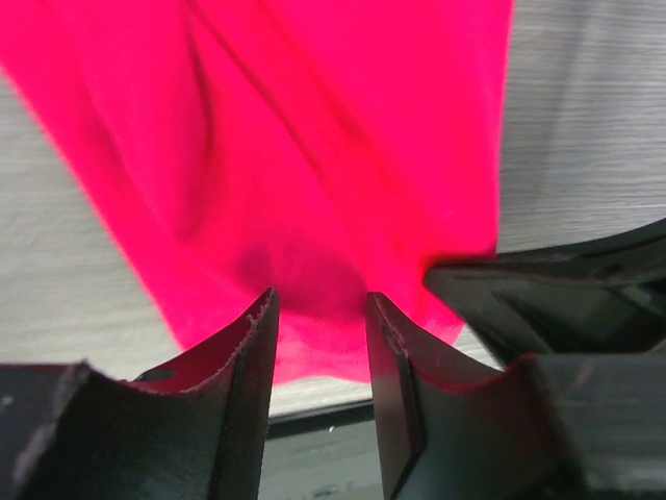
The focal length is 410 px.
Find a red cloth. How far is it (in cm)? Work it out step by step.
Pixel: (304, 148)
Edge pixels: (85, 191), (496, 191)
Size in the image = 496 - 85 = 411 px
Physical size: about 15.8 cm
Distance from the camera = focal length * physical size / size in the image = 410 * 15.8 / 411 = 15.8 cm
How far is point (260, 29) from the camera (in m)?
0.135
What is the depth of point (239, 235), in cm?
15.7
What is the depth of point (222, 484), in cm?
7.3
